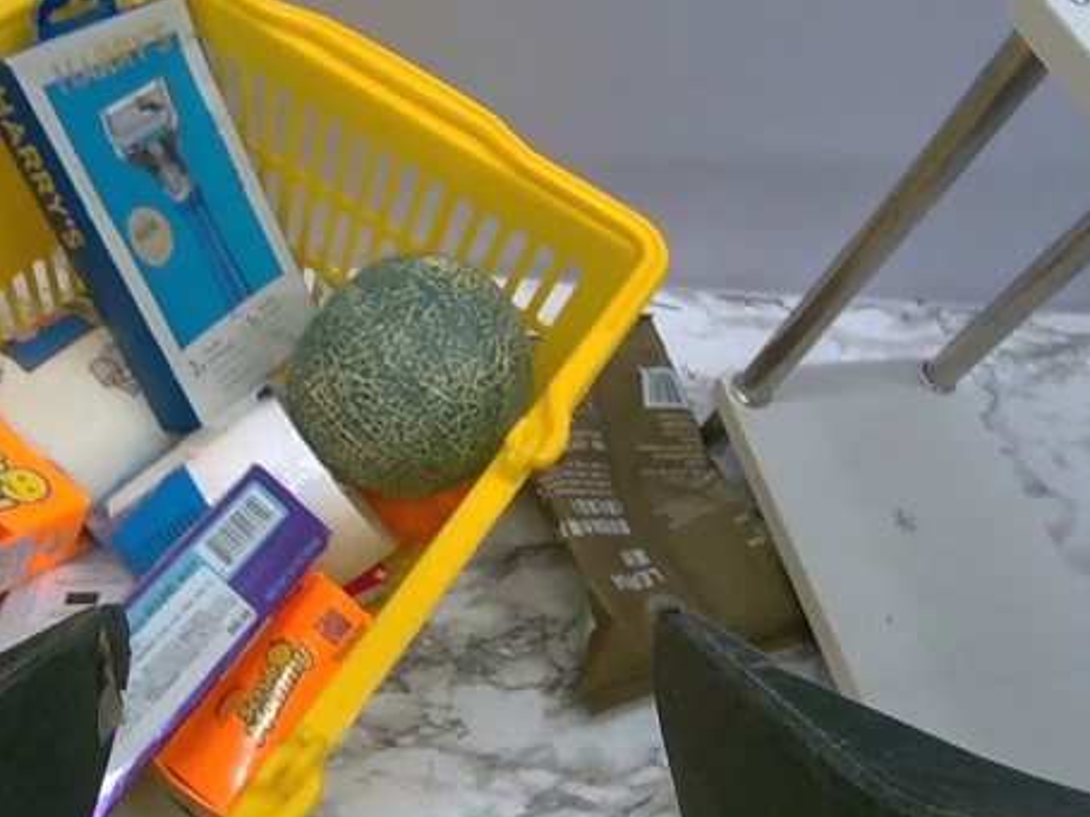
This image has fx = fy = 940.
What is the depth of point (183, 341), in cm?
47.7
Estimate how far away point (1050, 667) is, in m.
0.573
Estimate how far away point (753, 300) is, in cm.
78.3
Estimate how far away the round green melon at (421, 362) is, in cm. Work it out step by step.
Real size: about 11.7 cm
Edge pixels: (335, 478), (485, 278)
Apparent size = sqrt((485 - 335)^2 + (478 - 278)^2) = 250 px
Distance from the camera = focal length * real size / apparent size = 940 * 11.7 / 250 = 44.0 cm
